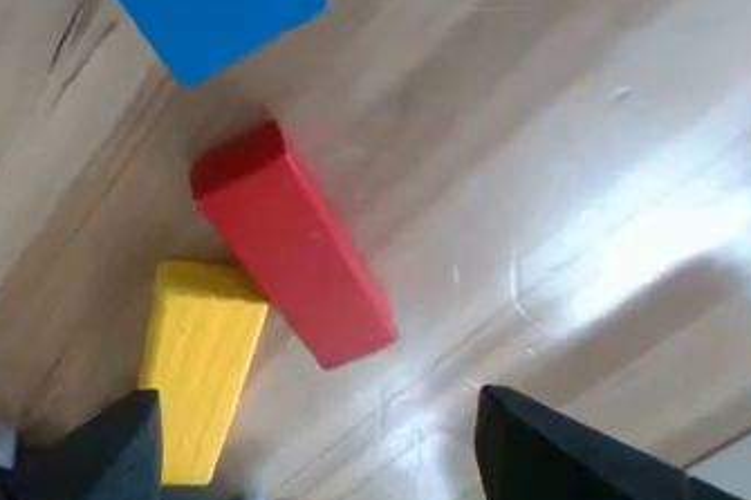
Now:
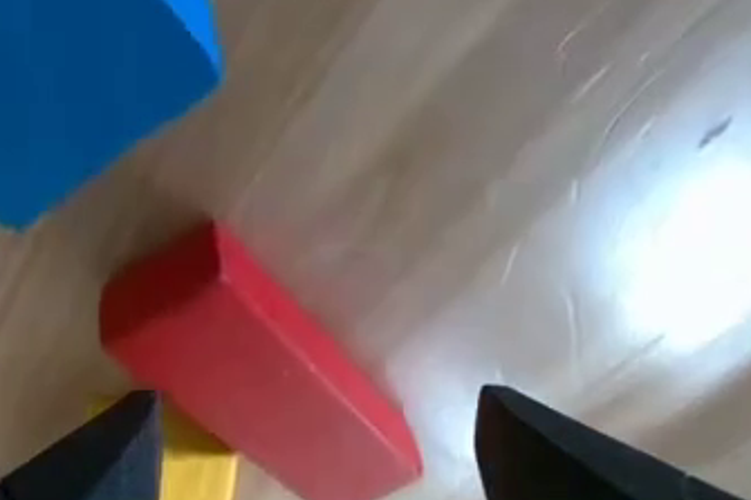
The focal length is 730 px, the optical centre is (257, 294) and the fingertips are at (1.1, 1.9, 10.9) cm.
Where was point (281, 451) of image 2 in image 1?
[300, 306]
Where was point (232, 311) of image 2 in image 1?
[288, 182]
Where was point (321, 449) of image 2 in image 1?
[328, 309]
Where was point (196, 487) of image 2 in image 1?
[234, 328]
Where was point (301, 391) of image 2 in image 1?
[322, 256]
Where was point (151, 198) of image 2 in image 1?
[239, 100]
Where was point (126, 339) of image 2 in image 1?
[211, 196]
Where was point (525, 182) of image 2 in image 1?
[489, 123]
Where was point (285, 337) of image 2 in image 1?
[320, 209]
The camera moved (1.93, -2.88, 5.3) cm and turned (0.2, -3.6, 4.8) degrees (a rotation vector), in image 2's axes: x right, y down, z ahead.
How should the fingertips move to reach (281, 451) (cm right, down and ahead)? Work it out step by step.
Match in image 1: (300, 306)
Lens distortion: small
With the camera's turn undone = (300, 306) rotated by (-0.2, 3.6, -4.8) degrees = (347, 303)
Shift in y = 303 − 451 = -148 px
Pixels from centre = 303 − 294 = 9 px
Depth = (focal length × move down − pixels from centre × move ahead) ÷ shift = (730 × (-2.88) − 9 × 5.3) ÷ (-148) = (-2102.4 − 47.7) ÷ (-148) = -2150.1 ÷ (-148) = 14.5 cm
Right of the camera = (x − centre x) × depth ÷ focal length = (281 − 257) × 14.5 ÷ 730 = 0.5 cm
Down from the camera = (y − centre y) × depth ÷ focal length = (451 − 294) × 14.5 ÷ 730 = 3.1 cm
From the fingertips = (right, down, depth) − fingertips = (0.5, 3.1, 14.5) − (1.1, 1.9, 10.9) = (-0.6, 1.2, 3.6) cm
Between the fingers? no
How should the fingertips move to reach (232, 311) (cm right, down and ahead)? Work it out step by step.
Match in image 1: (288, 182)
Lens distortion: small
With the camera's turn undone = (288, 182) rotated by (-0.2, 3.6, -4.8) degrees = (325, 180)
Shift in y = 180 − 311 = -131 px
Pixels from centre = 180 − 294 = -114 px
Depth = (focal length × move down − pixels from centre × move ahead) ÷ shift = (730 × (-2.88) − (-114) × 5.3) ÷ (-131) = (-2102.4 − (-604.2)) ÷ (-131) = -1498.2 ÷ (-131) = 11.4 cm
Right of the camera = (x − centre x) × depth ÷ focal length = (232 − 257) × 11.4 ÷ 730 = -0.4 cm
Down from the camera = (y − centre y) × depth ÷ focal length = (311 − 294) × 11.4 ÷ 730 = 0.3 cm
From the fingertips = (right, down, depth) − fingertips = (-0.4, 0.3, 11.4) − (1.1, 1.9, 10.9) = (-1.5, -1.6, 0.5) cm
Between the fingers? maybe
